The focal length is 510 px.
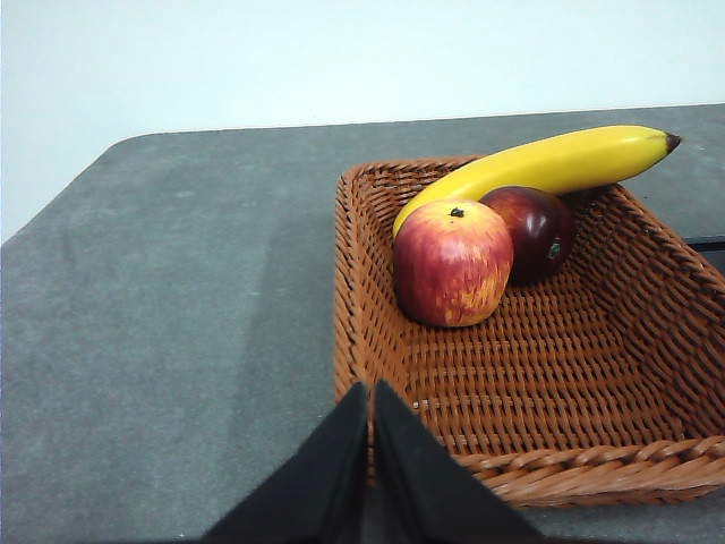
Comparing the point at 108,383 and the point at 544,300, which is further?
the point at 544,300

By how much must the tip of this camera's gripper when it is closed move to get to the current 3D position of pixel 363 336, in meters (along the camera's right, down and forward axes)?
(-0.005, -0.002, 0.104)

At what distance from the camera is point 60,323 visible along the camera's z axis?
0.342m

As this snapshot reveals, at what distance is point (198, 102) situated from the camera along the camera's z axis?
66.6cm

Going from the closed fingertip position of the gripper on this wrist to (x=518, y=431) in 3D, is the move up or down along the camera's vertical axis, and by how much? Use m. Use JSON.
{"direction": "down", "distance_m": 0.047}

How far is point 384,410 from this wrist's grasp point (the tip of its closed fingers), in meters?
0.019

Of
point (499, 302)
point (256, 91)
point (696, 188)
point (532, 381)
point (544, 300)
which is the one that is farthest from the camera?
point (256, 91)

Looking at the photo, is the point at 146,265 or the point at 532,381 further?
the point at 146,265

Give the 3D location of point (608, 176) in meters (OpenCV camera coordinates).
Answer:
(0.158, -0.064, 0.343)

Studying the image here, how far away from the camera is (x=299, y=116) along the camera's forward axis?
689mm

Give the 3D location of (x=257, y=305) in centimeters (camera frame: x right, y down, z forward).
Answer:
(-7.8, 2.3, 35.5)

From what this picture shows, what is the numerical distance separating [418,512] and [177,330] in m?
0.294

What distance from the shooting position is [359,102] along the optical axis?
68.9 cm

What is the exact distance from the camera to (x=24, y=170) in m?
0.686

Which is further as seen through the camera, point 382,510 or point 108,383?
point 108,383

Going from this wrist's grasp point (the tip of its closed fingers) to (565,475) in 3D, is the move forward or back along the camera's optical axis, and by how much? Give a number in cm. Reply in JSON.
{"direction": "forward", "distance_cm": 4.8}

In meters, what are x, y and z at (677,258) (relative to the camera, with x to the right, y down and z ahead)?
(0.167, -0.007, 0.282)

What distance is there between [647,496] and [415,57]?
58.6cm

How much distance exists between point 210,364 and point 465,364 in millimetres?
149

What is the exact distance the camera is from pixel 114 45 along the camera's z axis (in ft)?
2.036

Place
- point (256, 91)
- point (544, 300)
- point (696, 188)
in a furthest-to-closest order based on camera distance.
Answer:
point (256, 91), point (696, 188), point (544, 300)

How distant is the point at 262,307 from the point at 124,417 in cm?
11.0

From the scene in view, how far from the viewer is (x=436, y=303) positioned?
292 mm

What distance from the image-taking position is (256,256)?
0.410 meters

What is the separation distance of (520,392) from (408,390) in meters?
0.059

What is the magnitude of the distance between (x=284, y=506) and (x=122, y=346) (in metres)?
0.286

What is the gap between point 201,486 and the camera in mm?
237
